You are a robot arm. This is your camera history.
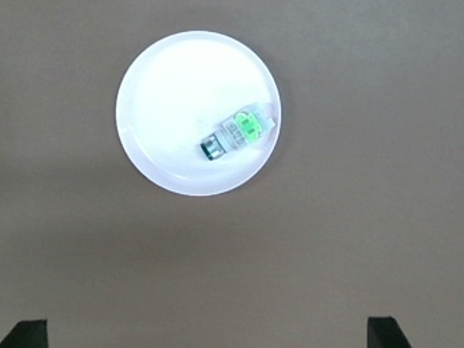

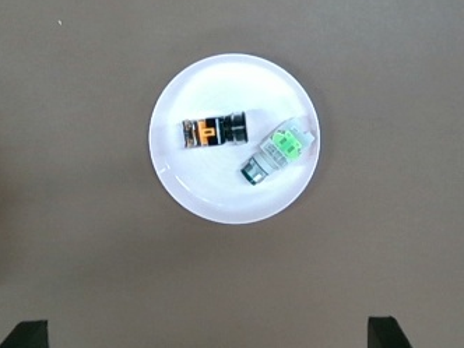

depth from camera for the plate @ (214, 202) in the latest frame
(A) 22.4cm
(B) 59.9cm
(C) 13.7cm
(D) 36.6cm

B

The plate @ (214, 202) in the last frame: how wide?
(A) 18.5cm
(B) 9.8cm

A

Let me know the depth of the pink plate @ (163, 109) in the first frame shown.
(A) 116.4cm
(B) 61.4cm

B

